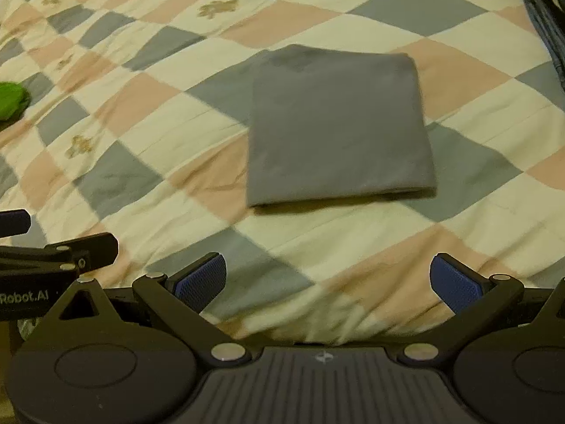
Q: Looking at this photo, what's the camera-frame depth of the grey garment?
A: The grey garment sits about 37.3 cm away.
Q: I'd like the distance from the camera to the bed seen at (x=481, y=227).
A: The bed sits about 33.3 cm away.
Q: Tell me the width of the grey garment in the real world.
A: Just about 21.2 cm.
